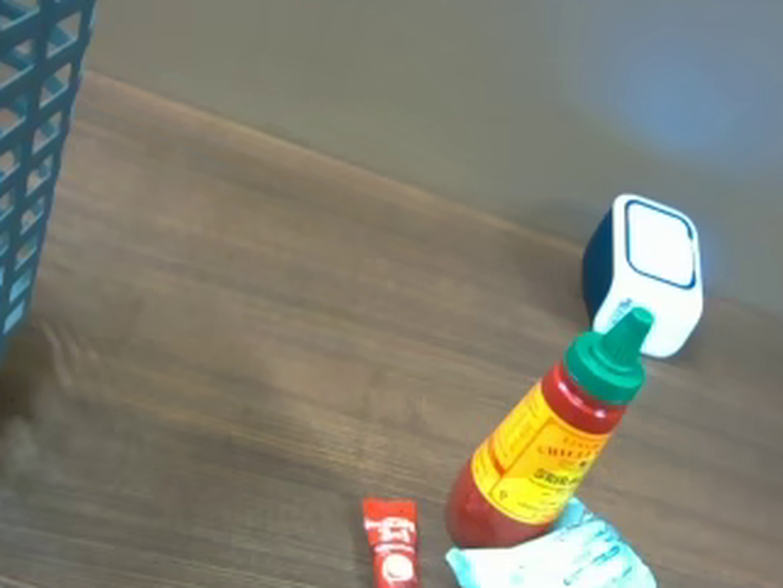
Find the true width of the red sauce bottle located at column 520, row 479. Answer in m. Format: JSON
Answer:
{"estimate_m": 0.049}
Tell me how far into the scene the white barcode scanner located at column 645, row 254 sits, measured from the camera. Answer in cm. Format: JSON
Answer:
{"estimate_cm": 68.7}
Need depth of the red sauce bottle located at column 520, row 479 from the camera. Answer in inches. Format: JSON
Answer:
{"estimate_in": 17.3}
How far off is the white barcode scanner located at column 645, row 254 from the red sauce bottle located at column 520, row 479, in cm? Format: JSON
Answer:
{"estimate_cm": 33.5}
